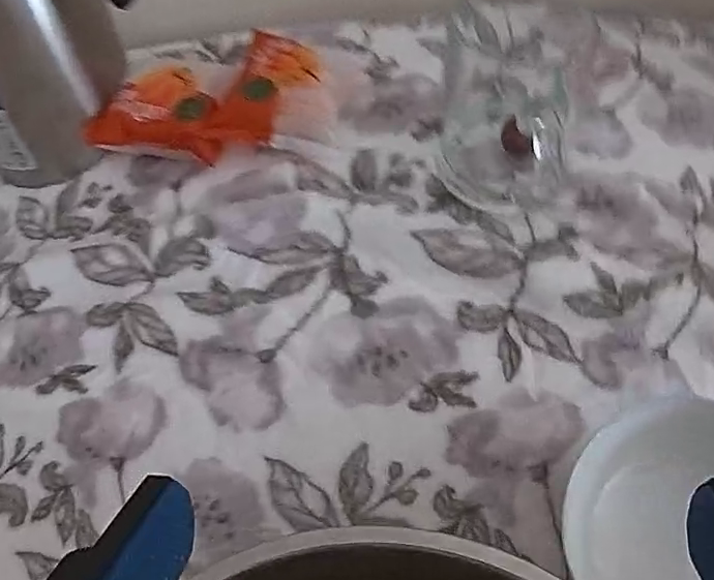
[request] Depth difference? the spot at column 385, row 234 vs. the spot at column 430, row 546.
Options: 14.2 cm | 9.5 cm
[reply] 14.2 cm
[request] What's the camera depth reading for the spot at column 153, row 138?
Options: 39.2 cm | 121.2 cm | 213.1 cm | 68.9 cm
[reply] 39.2 cm
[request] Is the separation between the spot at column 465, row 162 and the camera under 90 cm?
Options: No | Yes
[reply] Yes
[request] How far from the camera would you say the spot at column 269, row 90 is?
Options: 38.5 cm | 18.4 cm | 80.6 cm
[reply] 38.5 cm
